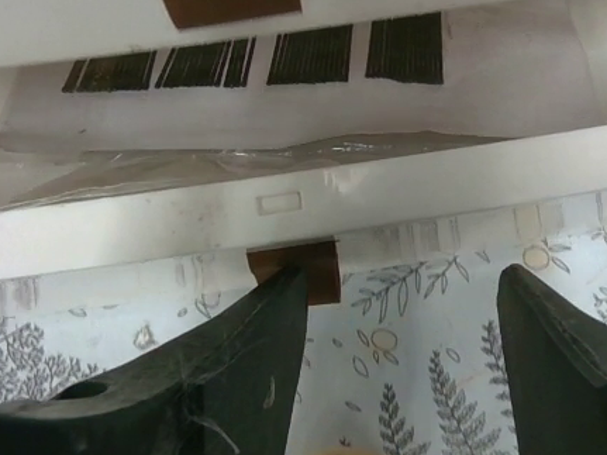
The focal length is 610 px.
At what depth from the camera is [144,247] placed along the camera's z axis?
0.411ft

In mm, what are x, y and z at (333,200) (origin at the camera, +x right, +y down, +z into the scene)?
(6, -5, 122)

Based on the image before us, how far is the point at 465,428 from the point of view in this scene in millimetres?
184

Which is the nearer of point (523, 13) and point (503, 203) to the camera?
point (503, 203)

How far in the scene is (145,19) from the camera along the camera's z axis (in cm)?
12.1

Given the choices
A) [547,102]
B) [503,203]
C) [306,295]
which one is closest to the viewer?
[503,203]

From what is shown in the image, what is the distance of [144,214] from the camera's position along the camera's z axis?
0.126 meters

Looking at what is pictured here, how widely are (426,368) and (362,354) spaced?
0.067 ft

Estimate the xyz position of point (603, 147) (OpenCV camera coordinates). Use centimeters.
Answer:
(6.1, -1.6, 11.6)

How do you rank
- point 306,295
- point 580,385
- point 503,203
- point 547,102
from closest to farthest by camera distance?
point 580,385
point 503,203
point 306,295
point 547,102

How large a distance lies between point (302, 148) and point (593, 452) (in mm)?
116

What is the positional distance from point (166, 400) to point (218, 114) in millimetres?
116

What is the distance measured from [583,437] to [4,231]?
0.363 ft

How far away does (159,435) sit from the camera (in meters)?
0.066

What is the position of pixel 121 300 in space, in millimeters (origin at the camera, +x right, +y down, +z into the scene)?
(-56, 23, 204)

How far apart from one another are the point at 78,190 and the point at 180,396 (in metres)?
0.107

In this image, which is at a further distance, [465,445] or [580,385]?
[465,445]

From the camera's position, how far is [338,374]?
19.1 cm

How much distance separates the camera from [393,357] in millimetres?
190

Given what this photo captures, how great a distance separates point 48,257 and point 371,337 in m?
0.100

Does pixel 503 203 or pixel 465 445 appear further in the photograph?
pixel 465 445

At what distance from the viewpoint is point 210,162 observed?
0.173m

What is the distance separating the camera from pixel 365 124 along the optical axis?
0.552ft
